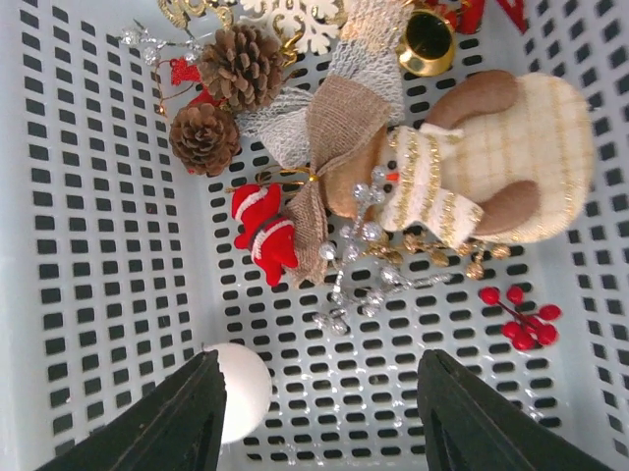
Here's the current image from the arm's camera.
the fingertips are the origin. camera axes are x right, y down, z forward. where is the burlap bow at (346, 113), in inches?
(0.6, -3.7, 3.8)

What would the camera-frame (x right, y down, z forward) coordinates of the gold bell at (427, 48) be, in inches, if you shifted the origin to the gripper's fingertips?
(2.3, -5.2, 4.0)

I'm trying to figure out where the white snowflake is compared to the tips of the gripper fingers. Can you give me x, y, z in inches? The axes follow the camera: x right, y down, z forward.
(-0.1, -6.1, 4.5)

